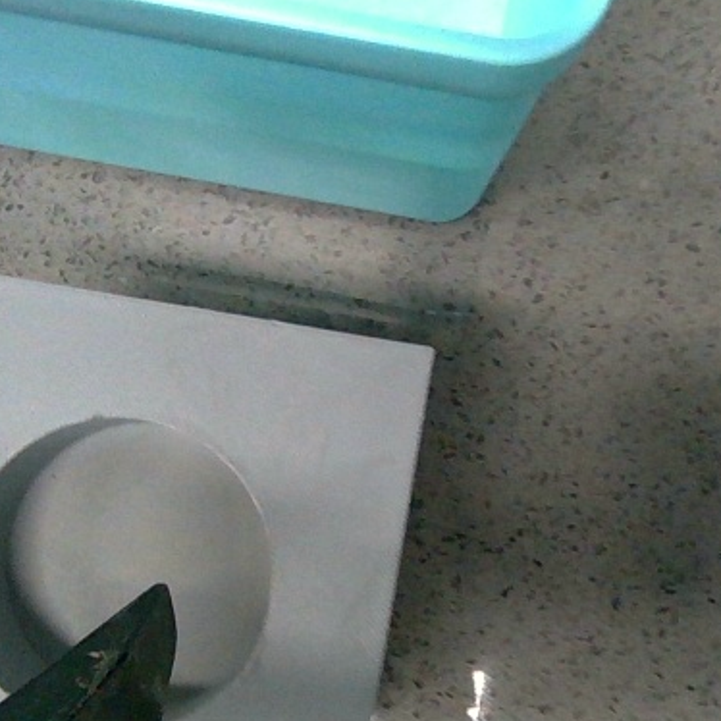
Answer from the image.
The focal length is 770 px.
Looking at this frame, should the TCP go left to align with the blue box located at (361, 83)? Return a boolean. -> true
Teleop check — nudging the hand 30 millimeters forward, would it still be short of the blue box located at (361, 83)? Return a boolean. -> true
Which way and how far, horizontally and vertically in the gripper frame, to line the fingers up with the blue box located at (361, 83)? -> 16 millimeters left and 57 millimeters up
